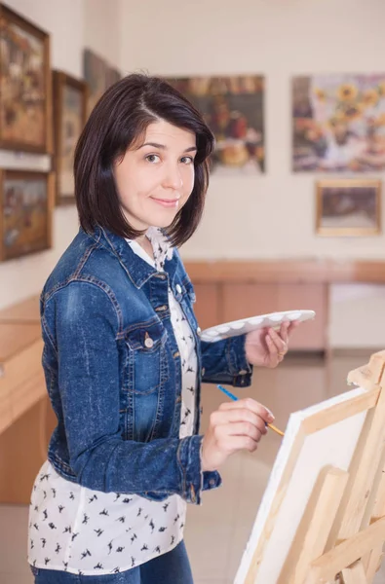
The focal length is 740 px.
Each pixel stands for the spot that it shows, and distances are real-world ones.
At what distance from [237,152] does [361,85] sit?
5.07 feet

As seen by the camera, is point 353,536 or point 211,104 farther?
point 211,104

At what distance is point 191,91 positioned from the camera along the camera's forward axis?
27.3 ft

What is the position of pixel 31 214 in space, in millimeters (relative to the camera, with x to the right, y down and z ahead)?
(-1042, -502, 4777)

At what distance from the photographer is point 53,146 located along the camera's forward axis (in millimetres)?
5375

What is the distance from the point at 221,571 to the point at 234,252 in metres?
5.24

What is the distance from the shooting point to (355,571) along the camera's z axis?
133 cm

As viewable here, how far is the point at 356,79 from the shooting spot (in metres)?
8.16

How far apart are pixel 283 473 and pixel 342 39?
7.85m

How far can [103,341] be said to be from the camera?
134 centimetres

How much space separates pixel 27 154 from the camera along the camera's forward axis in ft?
15.7

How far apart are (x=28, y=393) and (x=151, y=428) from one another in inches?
85.4

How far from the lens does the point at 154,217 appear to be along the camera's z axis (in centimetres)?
148

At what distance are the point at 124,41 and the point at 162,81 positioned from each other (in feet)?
24.1

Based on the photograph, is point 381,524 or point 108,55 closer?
point 381,524

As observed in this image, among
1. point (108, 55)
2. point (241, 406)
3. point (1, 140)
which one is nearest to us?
point (241, 406)

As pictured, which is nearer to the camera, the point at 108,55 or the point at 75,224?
the point at 75,224

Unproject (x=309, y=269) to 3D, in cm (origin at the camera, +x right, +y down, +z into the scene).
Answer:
(120, -24, 756)

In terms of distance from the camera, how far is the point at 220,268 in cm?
784

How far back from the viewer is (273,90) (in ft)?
27.0

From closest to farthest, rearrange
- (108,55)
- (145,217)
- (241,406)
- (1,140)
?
(241,406) < (145,217) < (1,140) < (108,55)

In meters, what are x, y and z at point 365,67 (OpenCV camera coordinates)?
(1.92, -2.49, 8.16)

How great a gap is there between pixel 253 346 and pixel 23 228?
3113mm
